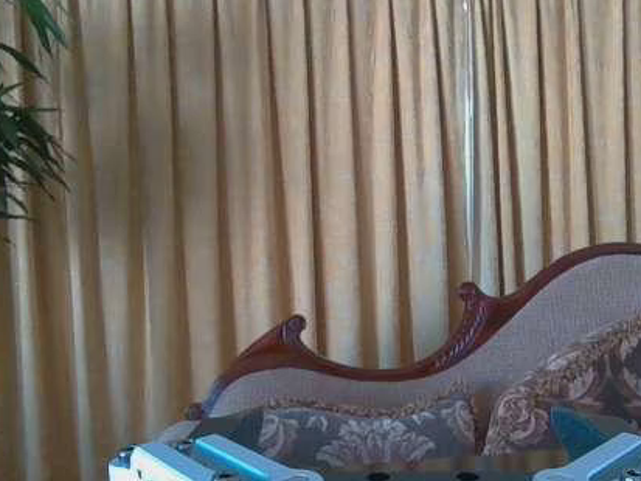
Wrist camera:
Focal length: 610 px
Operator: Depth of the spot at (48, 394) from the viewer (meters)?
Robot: 2.39
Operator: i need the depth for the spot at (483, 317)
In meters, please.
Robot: 1.93
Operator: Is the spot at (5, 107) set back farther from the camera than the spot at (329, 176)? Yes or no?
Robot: No
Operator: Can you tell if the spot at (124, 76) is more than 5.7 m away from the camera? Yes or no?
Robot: No
